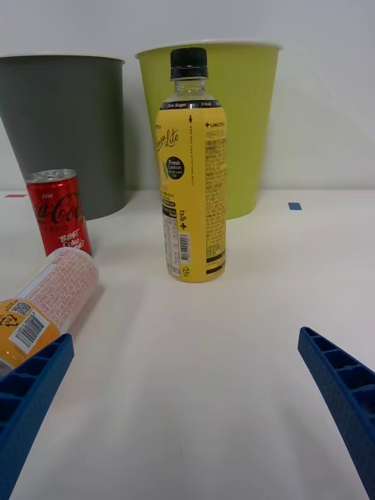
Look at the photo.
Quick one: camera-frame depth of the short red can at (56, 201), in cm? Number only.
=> 31.5
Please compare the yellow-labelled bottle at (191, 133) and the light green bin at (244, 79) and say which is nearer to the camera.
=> yellow-labelled bottle
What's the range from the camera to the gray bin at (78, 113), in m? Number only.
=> 0.421
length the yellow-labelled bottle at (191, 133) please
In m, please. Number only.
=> 0.205
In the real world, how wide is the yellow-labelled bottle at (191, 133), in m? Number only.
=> 0.059
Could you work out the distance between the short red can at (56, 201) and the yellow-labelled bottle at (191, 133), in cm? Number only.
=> 16.0
